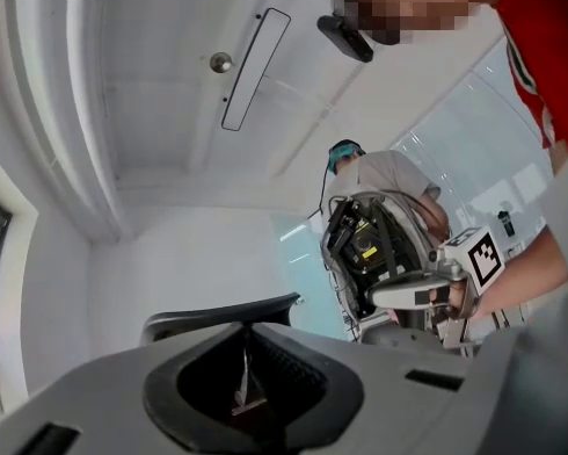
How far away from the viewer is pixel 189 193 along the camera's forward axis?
92.14 inches

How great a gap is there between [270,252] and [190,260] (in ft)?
3.644

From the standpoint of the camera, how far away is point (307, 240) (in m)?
2.962

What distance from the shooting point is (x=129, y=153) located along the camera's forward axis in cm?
184.2

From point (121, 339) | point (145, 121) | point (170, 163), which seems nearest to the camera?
point (121, 339)

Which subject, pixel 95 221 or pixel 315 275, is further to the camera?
pixel 315 275

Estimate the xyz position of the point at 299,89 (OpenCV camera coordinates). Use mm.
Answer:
(294, -1967, 2221)

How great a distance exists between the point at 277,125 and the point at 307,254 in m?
2.116

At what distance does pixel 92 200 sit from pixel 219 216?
1.598 meters

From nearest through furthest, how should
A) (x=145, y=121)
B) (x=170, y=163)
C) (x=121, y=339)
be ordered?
(x=121, y=339) < (x=145, y=121) < (x=170, y=163)

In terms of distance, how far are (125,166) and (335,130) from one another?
3.442 metres

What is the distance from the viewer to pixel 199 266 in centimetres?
188.4

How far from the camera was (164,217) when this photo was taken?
194.8 centimetres

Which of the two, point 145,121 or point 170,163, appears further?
point 170,163

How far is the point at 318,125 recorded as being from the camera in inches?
112.02

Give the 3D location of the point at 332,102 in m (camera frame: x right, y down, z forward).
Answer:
(0.823, -1.972, 2.523)

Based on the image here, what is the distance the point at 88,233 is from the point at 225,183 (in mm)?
2086

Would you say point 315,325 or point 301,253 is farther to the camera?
point 301,253

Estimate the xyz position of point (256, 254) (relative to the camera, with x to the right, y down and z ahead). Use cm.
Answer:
(-36.8, 37.3, 235.0)

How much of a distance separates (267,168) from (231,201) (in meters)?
1.154

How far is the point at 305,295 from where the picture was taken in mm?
2401

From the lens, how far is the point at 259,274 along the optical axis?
2220 millimetres

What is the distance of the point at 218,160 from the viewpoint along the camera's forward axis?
2.779 meters
